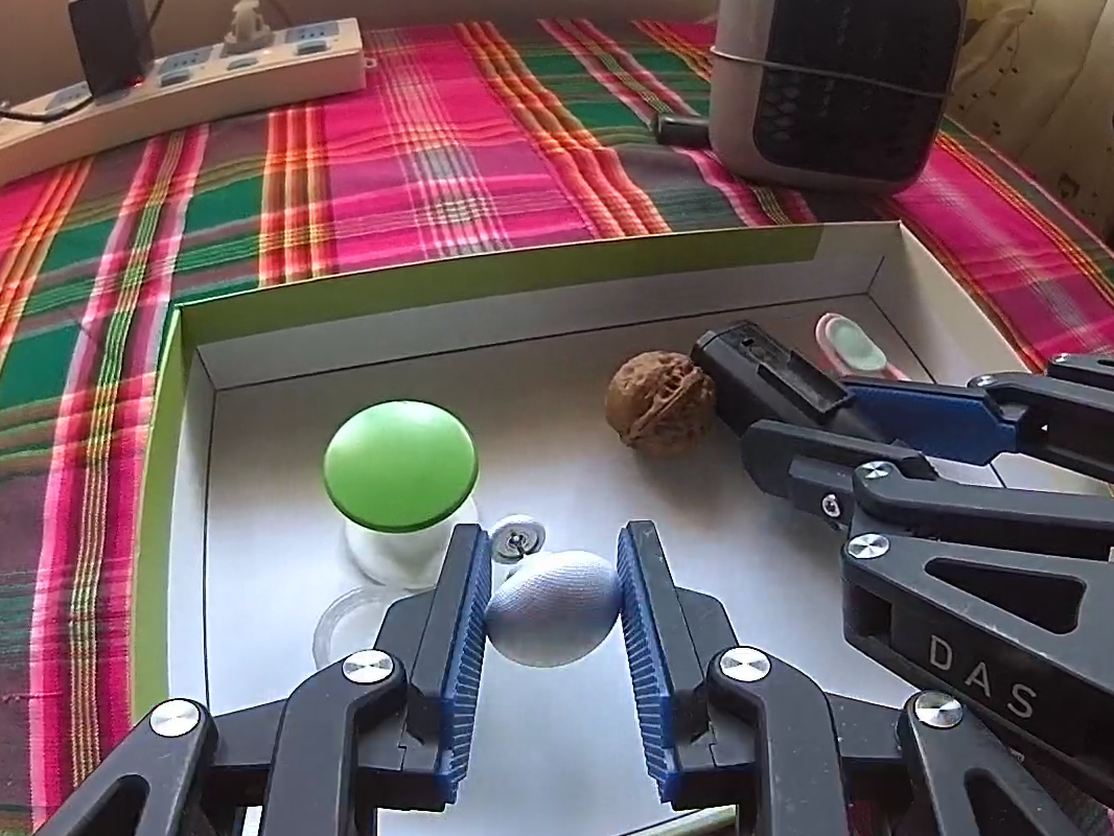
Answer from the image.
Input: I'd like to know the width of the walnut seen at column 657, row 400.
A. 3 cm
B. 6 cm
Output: A.
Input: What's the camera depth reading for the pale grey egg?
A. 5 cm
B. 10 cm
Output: B.
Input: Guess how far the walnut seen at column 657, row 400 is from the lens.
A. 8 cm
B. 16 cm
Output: B.
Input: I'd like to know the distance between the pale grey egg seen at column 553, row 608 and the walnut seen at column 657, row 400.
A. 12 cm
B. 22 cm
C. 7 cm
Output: C.
